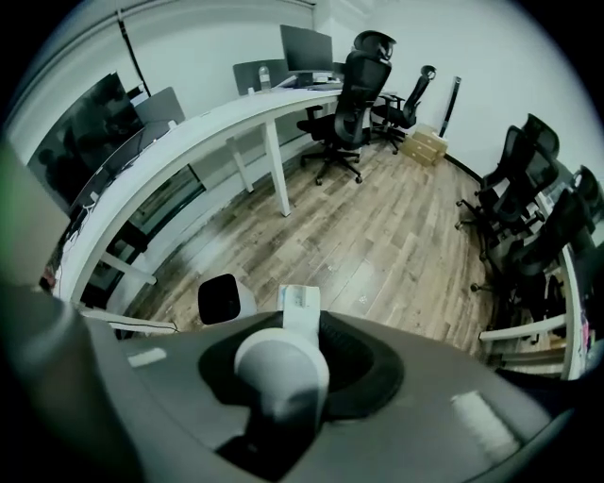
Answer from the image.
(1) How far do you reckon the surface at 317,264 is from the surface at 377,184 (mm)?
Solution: ~991 millimeters
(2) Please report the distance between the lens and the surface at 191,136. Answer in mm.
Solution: ~346 millimeters
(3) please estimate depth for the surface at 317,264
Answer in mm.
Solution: ~896 millimeters
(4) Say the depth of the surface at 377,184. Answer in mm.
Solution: ~1222 millimeters
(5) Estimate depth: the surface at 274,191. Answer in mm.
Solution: ~1250 millimeters
